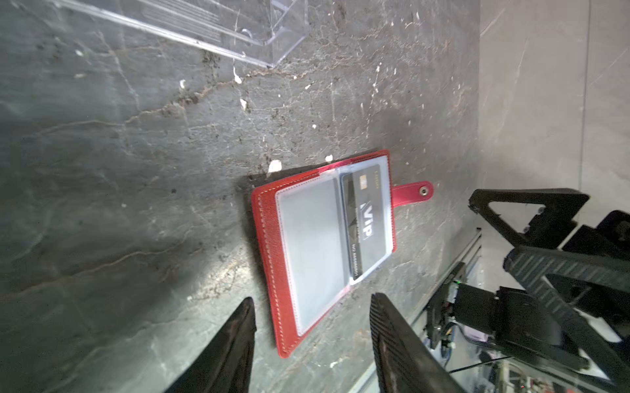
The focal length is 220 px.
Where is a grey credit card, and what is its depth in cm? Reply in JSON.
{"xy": [362, 190], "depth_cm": 18.9}
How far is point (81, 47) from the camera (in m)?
0.080
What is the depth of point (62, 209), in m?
0.078
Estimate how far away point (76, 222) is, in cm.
8.1
